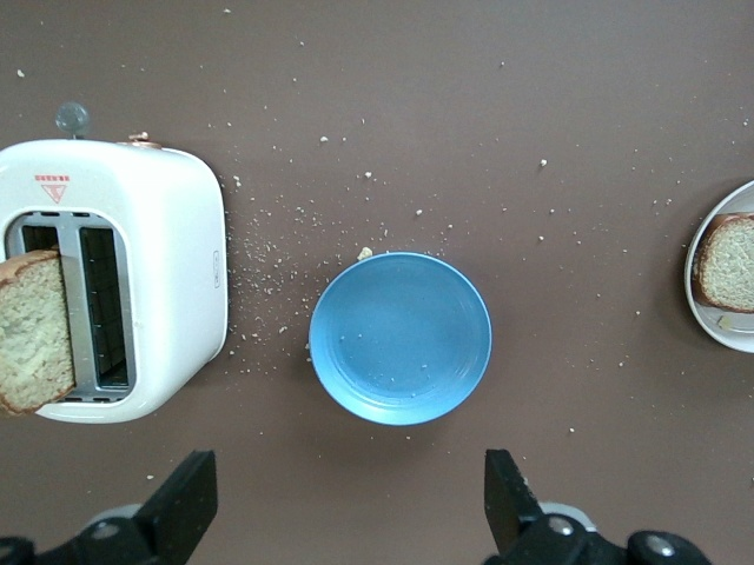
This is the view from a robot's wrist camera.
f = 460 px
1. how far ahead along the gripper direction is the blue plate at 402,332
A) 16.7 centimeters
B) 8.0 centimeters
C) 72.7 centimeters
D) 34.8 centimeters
D) 34.8 centimeters
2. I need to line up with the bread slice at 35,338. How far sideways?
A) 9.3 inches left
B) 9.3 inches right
A) 9.3 inches left
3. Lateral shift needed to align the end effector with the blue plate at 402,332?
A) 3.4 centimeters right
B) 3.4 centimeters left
A) 3.4 centimeters right
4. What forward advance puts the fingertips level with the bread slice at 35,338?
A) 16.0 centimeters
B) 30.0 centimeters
A) 16.0 centimeters
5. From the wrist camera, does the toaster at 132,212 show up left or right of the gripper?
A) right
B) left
B) left
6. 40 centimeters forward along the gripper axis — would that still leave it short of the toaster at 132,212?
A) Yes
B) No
B) No
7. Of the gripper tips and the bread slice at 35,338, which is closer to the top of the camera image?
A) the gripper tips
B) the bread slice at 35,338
B) the bread slice at 35,338
